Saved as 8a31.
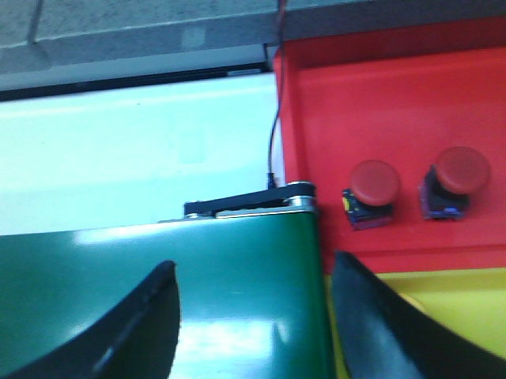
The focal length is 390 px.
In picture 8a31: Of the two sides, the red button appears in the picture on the right.
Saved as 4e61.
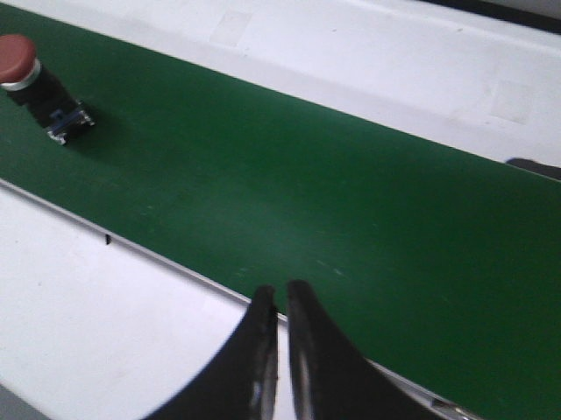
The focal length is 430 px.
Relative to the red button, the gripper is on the right.
